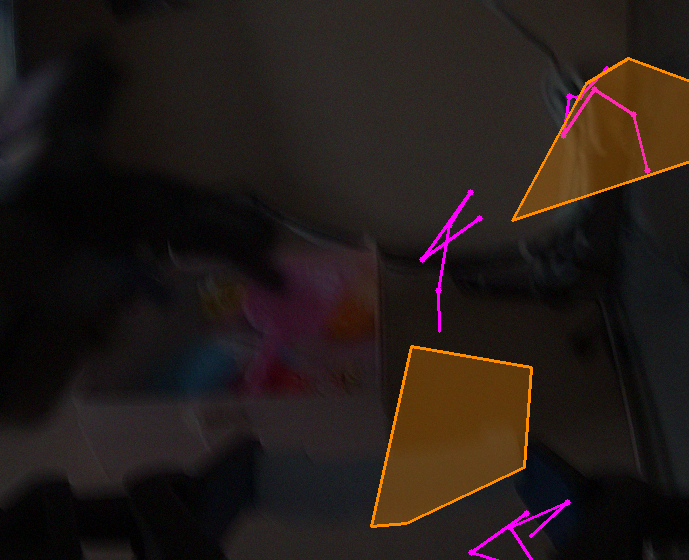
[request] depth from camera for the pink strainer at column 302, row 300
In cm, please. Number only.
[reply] 42.3
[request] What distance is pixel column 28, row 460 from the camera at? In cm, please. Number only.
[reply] 34.9
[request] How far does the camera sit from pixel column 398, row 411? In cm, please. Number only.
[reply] 36.7
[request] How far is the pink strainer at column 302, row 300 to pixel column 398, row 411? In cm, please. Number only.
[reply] 11.9
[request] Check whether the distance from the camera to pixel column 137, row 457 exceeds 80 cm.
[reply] No
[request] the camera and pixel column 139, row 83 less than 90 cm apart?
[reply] Yes
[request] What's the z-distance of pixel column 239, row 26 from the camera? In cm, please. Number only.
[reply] 46.7
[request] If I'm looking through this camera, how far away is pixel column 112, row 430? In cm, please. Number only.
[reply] 30.5
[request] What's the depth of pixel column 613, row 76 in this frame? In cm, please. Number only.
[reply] 39.4
